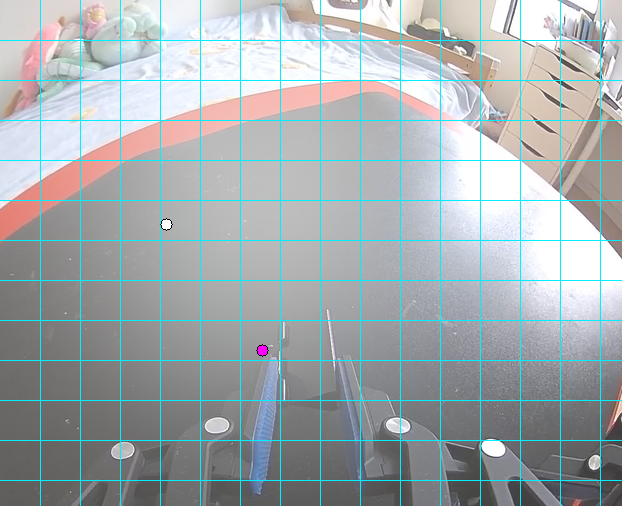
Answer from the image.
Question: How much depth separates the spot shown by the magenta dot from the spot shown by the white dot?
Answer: 56 millimeters

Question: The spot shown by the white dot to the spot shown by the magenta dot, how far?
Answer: 123 millimeters

